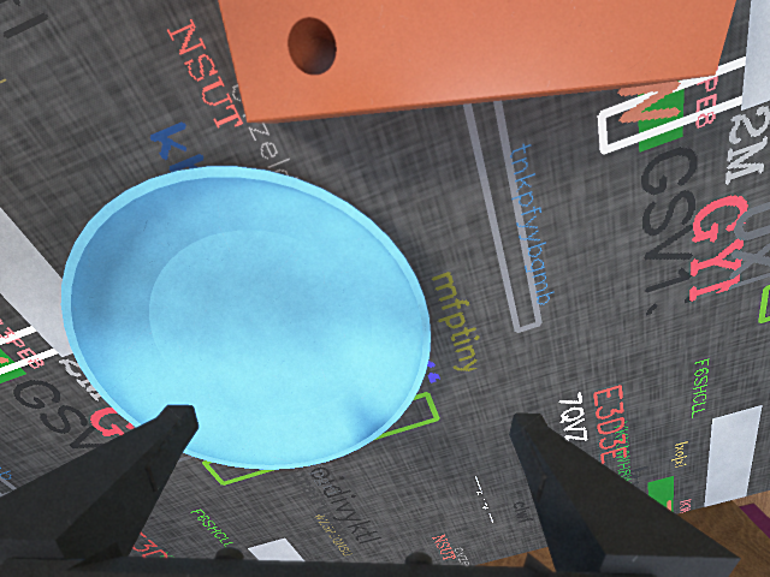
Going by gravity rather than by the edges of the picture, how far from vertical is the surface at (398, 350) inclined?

65°

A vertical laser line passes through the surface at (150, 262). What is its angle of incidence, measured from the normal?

19°

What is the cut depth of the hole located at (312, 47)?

1 in

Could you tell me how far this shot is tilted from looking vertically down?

26°

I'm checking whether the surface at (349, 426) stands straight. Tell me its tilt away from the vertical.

62°

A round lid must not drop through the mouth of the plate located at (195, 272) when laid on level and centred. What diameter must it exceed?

6 in

